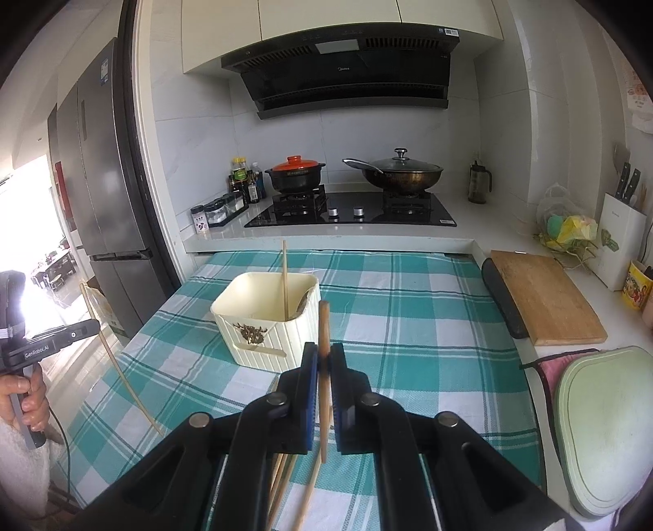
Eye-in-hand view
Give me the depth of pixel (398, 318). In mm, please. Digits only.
490

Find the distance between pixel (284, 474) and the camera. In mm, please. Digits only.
256

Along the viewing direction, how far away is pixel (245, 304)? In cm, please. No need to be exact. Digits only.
46

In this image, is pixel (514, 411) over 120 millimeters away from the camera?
Yes.

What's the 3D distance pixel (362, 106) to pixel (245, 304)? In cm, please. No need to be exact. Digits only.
105

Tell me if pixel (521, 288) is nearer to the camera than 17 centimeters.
No.

